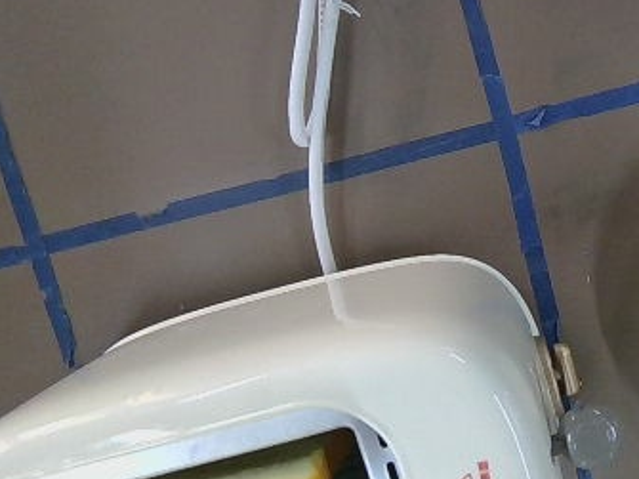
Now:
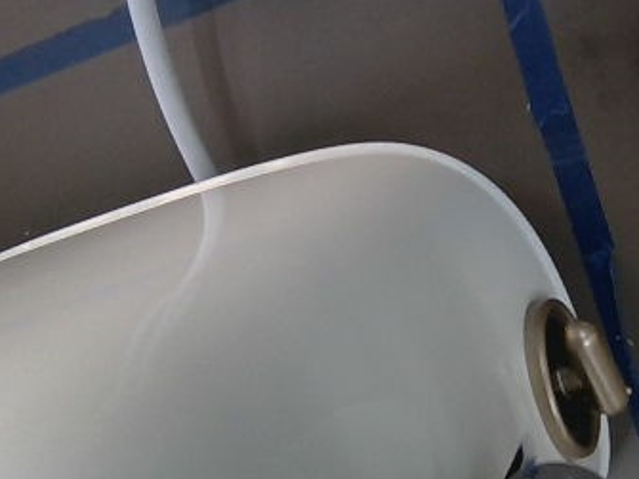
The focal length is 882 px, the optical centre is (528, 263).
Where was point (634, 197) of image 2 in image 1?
[571, 291]
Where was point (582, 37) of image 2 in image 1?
[550, 208]
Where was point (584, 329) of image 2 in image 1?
[563, 346]
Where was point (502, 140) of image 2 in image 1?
[503, 258]
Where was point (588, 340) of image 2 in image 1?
[565, 352]
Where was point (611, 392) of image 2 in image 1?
[573, 382]
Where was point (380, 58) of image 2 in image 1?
[439, 212]
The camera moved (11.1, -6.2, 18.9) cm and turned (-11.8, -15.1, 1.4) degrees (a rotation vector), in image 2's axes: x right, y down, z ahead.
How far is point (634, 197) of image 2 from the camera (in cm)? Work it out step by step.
In image 1: (571, 291)
Lens distortion: small
Without the rotation = (571, 291) rotated by (11.8, 15.1, -1.4) degrees = (815, 99)
Disparity in x = 815 − 634 = 181 px
Pixels from centre = 815 − 528 = 287 px
Depth = (focal length × move right − pixels from centre × move ahead) / disparity = (882 × 11.1 − 287 × 18.9) / 181 = (9790.2 − 5424.3) / 181 = 4365.9 / 181 = 24.1 cm
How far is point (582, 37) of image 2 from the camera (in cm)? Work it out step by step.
In image 1: (550, 208)
Lens distortion: small
Without the rotation = (550, 208) rotated by (11.8, 15.1, -1.4) degrees = (792, 9)
Disparity in x = 792 − 582 = 210 px
Pixels from centre = 792 − 528 = 264 px
Depth = (focal length × move right − pixels from centre × move ahead) / disparity = (882 × 11.1 − 264 × 18.9) / 210 = (9790.2 − 4989.6) / 210 = 4800.6 / 210 = 22.9 cm
